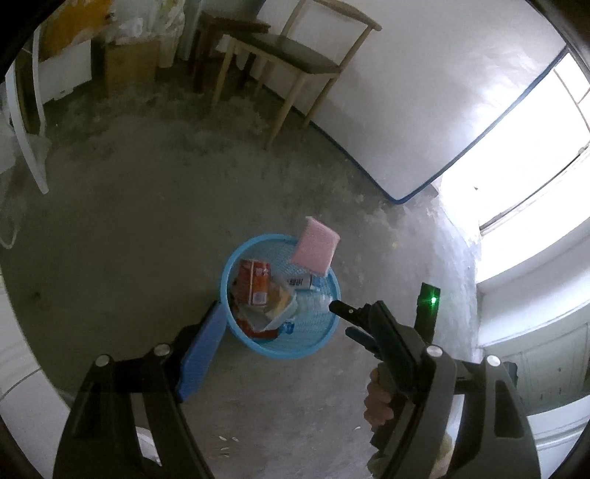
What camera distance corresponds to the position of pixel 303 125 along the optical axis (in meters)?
1.063

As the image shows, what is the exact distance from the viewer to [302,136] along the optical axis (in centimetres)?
105.7

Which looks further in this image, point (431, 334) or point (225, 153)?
point (225, 153)

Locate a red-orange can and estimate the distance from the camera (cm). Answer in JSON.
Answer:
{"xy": [254, 282], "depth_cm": 43.2}

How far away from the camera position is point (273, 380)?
0.546 metres

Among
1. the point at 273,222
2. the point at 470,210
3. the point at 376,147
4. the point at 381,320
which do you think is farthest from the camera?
the point at 470,210

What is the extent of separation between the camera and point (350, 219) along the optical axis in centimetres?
93.3

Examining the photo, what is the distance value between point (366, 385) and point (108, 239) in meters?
0.936

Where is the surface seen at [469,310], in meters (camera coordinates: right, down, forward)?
(1.159, 0.411, 1.132)

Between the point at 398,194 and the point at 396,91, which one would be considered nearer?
the point at 396,91

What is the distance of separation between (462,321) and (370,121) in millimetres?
1248

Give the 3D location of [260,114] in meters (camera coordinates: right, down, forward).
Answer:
(-0.174, -0.680, 1.006)

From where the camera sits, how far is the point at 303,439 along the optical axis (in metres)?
0.489

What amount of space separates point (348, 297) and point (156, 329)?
61.1 centimetres

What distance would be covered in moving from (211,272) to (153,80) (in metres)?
1.143

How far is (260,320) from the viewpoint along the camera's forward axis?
16.05 inches

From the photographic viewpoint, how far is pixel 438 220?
1354 millimetres

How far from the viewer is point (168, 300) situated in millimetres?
520
